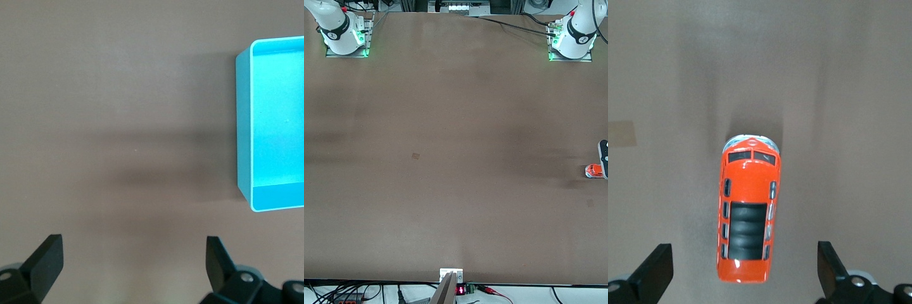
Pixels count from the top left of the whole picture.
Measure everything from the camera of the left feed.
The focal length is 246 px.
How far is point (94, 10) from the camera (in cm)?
48.3
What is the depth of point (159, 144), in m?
0.549
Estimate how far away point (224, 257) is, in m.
0.121
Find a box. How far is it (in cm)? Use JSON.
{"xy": [291, 113], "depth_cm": 54.0}
